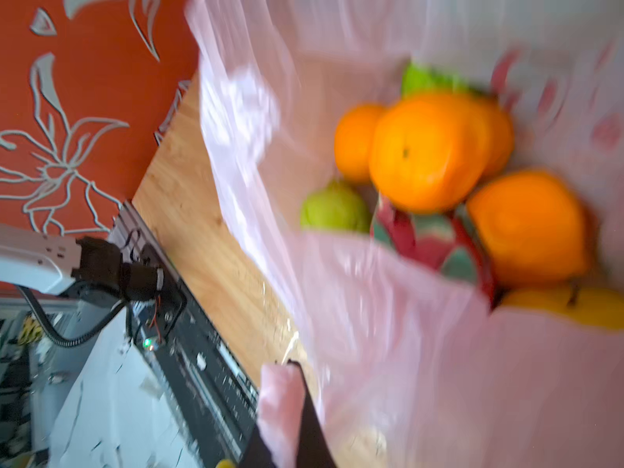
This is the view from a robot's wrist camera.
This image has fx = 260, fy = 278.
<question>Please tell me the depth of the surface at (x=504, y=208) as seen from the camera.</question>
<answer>~17.9 cm</answer>
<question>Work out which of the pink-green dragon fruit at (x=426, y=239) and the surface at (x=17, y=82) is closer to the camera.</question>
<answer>the pink-green dragon fruit at (x=426, y=239)</answer>
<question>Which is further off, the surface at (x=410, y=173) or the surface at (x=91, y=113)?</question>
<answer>the surface at (x=91, y=113)</answer>
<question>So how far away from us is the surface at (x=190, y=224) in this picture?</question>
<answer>~49.3 cm</answer>
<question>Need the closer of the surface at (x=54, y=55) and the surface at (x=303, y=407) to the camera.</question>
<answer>the surface at (x=303, y=407)</answer>
